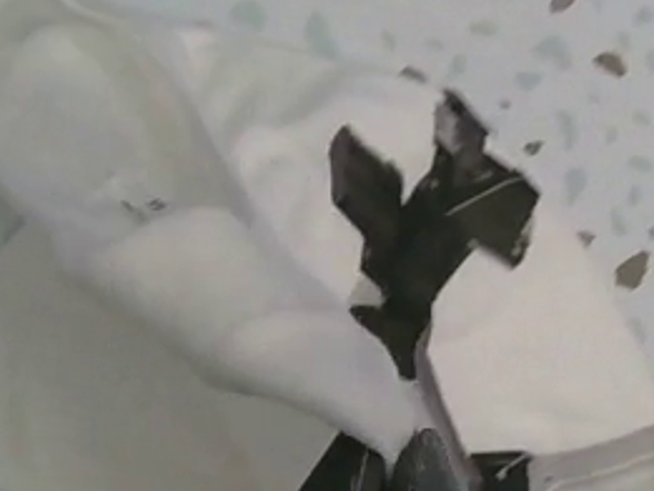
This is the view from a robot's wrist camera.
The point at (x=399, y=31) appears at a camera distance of 0.412 m.
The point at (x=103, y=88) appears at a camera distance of 0.321 m.
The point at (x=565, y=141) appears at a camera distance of 0.441 m.
